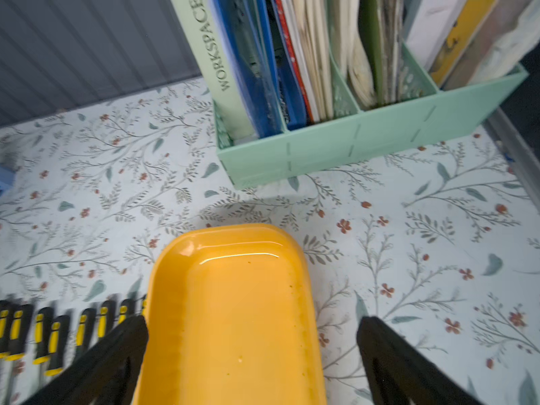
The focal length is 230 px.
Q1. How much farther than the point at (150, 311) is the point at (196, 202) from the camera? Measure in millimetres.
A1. ~116 mm

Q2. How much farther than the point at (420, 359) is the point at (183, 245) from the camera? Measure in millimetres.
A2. ~186 mm

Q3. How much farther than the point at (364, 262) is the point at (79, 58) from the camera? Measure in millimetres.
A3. ~127 mm

